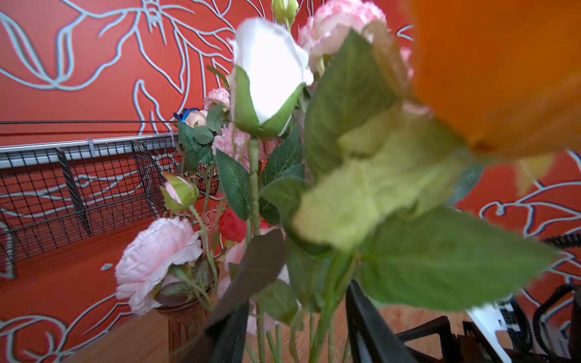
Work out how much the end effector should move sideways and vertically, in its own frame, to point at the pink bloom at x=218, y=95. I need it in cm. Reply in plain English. To line the gripper up with the pink bloom at x=218, y=95 in its own frame, it should move 13.8 centimeters to the left and 4.2 centimeters up.
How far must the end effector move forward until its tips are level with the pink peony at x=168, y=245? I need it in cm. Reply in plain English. Depth-wise, along the approach, the pink peony at x=168, y=245 lies in front of the fingers by 6.5 centimeters.
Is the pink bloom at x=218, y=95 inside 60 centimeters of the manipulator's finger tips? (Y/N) Y.
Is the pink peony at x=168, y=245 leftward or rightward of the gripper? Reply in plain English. The side of the gripper that the pink peony at x=168, y=245 is on is the left.
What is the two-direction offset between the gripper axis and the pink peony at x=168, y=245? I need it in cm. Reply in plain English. The alignment correction needed for the pink peony at x=168, y=245 in gripper coordinates is 10.3 centimeters to the left and 3.6 centimeters down.
